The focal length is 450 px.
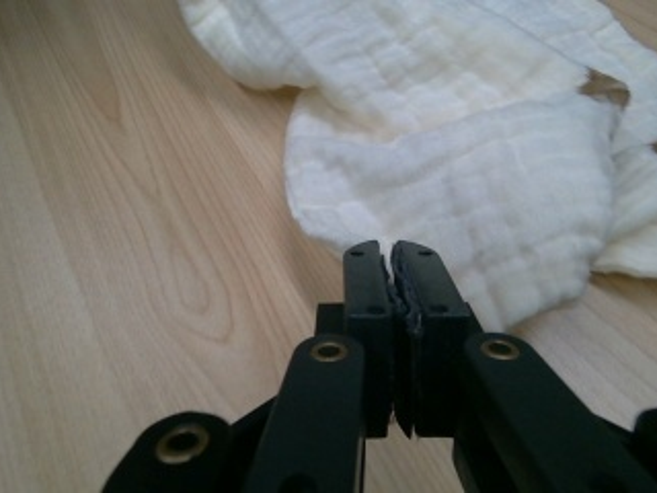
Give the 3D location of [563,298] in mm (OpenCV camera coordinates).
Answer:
(62, 14, 114)

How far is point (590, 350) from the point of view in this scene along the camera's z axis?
133mm

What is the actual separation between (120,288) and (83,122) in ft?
0.296

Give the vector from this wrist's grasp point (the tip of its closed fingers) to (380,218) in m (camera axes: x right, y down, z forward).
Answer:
(0.002, -0.015, 0.030)

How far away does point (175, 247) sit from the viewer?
0.167 meters

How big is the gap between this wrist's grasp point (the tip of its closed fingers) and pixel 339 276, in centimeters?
4.1

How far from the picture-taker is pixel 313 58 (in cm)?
17.8

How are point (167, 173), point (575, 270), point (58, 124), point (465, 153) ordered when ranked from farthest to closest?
1. point (58, 124)
2. point (167, 173)
3. point (465, 153)
4. point (575, 270)

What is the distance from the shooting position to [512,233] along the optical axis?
0.368 ft

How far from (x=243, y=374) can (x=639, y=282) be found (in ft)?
0.433

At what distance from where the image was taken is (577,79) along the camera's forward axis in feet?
0.493

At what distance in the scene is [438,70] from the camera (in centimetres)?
17.1

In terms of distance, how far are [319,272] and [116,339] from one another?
0.071 metres

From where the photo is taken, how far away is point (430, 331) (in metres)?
0.073

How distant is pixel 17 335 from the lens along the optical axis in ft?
0.513

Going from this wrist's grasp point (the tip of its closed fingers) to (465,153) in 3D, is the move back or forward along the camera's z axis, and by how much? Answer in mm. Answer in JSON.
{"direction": "forward", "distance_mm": 20}

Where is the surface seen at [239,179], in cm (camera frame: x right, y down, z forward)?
(-3.5, -2.6, 17.9)

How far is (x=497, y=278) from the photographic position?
0.371 ft

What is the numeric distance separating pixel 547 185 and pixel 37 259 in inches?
6.93

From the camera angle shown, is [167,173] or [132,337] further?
[167,173]

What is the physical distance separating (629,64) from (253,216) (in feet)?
0.570

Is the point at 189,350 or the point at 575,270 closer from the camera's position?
the point at 575,270

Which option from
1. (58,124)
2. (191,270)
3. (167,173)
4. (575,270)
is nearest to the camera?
(575,270)

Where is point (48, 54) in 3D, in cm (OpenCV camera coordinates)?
(-14.1, -9.7, 23.1)

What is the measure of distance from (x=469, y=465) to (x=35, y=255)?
0.170 metres

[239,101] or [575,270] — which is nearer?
[575,270]

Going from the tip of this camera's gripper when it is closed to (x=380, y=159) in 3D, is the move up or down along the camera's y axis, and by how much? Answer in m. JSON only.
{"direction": "up", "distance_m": 0.036}
